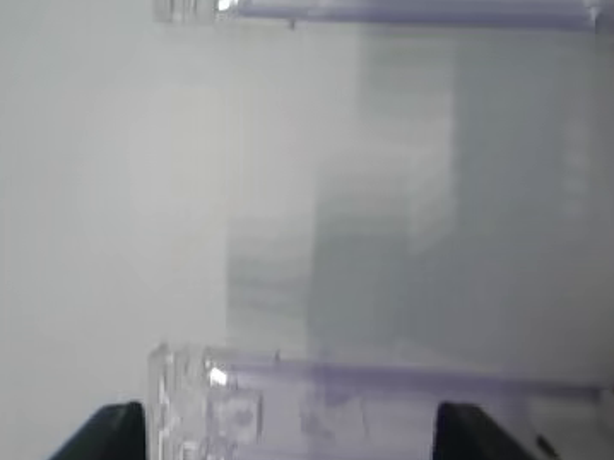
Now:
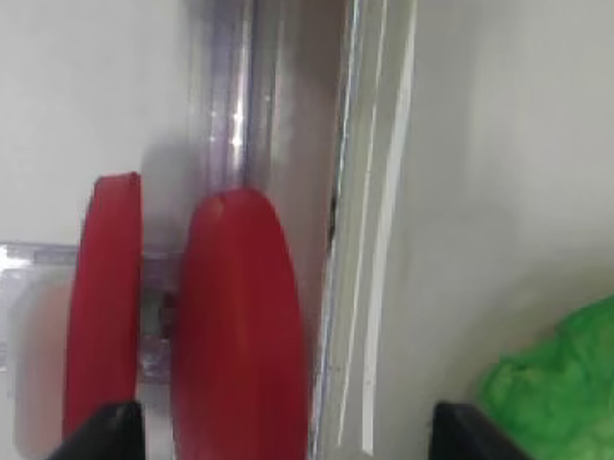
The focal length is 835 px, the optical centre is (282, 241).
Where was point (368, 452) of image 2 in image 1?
out of view
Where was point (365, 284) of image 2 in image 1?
out of view
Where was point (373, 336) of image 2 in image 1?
out of view
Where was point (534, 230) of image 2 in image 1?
out of view
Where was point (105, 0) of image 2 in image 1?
out of view
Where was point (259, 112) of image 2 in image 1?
out of view
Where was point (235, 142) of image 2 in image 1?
out of view
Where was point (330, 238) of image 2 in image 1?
out of view
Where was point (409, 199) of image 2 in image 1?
out of view
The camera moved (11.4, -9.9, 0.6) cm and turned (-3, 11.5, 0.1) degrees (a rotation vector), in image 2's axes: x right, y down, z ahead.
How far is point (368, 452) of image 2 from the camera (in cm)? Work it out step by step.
Match in image 1: out of view, so can't triangulate
Depth by eye ~ 24.1 cm
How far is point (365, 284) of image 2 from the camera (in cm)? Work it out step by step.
Match in image 1: out of view, so can't triangulate
Depth by eye ~ 23.0 cm
